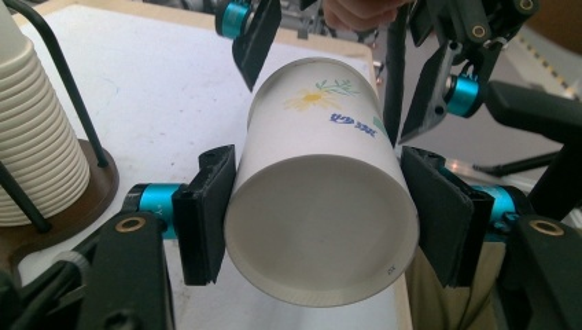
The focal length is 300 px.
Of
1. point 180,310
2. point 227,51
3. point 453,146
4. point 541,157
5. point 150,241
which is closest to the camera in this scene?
point 150,241

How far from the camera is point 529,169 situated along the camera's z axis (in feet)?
3.97

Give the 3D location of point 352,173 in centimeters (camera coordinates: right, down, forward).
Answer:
(1.5, 0.2, 7.5)

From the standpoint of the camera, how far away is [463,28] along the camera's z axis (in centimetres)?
11.9

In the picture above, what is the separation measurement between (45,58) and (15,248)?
283mm

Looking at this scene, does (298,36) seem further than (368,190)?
Yes

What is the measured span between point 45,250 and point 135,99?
7.30 inches

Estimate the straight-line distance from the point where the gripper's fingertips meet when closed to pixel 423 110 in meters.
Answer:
0.06

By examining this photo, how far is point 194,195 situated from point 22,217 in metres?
0.20

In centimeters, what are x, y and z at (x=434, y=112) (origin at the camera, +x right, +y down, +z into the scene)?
(5.8, -2.1, 12.1)

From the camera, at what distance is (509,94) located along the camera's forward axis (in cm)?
35.5

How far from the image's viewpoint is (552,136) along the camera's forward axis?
13.39 inches

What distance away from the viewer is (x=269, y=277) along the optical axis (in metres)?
0.09

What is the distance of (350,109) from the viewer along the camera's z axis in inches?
3.71

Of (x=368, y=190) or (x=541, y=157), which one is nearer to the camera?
(x=368, y=190)

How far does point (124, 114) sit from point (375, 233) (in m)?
0.31

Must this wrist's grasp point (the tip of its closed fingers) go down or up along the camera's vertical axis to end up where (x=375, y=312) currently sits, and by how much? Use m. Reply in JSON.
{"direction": "down", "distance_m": 0.094}

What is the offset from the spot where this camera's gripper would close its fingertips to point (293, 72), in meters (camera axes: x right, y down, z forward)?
(-0.009, -0.046, 0.010)

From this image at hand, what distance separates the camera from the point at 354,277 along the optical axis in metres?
0.09

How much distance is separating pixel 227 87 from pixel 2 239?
0.26m

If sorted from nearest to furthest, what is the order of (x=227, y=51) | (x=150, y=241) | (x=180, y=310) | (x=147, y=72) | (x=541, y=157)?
(x=150, y=241), (x=180, y=310), (x=147, y=72), (x=227, y=51), (x=541, y=157)

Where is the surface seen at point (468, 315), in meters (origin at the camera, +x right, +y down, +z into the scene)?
(0.189, 0.161, 0.315)

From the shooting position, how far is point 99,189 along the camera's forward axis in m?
0.23

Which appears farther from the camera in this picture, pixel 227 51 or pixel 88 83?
pixel 227 51

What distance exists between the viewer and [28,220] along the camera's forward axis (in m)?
0.20

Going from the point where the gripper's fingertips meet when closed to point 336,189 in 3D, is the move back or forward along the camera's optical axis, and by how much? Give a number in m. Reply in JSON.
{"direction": "back", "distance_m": 0.037}

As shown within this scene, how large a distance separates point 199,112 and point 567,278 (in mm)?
329
